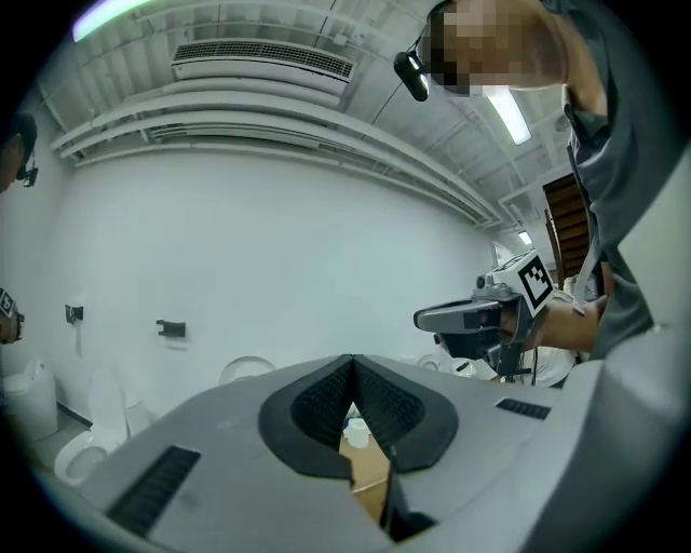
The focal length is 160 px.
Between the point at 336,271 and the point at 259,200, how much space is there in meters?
0.801

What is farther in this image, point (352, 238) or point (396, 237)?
point (396, 237)

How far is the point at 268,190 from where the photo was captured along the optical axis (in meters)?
1.117

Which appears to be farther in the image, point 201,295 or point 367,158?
point 367,158

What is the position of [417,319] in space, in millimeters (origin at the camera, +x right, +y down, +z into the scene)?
(89, 56, 195)

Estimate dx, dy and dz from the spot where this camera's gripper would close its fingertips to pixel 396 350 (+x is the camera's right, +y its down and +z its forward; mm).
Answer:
(415, 595, 1193)

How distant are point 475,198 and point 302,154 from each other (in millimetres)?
2201

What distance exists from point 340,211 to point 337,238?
0.873ft

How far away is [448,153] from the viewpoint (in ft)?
4.839

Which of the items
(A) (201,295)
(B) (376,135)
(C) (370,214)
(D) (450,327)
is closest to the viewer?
(D) (450,327)

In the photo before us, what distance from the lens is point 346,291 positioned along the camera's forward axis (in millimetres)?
1222

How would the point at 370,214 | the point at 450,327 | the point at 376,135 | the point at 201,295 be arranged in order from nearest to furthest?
the point at 450,327 < the point at 201,295 < the point at 376,135 < the point at 370,214

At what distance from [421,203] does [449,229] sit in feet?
1.972

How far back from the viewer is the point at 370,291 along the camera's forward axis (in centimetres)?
131.2

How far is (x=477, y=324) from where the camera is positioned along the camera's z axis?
0.512ft

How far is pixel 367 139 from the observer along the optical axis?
4.022 ft

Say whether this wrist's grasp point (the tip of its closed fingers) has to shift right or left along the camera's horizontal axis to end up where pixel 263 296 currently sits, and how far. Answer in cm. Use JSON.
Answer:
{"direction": "left", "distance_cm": 54.7}

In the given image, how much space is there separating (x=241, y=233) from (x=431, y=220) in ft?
6.776

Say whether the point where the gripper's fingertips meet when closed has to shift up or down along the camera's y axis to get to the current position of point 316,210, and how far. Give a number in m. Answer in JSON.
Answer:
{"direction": "up", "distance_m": 0.586}

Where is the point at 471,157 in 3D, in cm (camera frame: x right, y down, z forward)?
(150.7, -144.8, 143.7)

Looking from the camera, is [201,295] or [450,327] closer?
[450,327]

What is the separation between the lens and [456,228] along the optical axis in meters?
2.181

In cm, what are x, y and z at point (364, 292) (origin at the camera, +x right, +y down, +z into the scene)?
(13.3, 13.2, 128.5)

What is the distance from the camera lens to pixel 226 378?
608mm

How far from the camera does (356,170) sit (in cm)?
141.7

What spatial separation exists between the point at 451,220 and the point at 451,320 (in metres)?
2.628

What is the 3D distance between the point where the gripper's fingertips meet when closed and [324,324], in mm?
1049
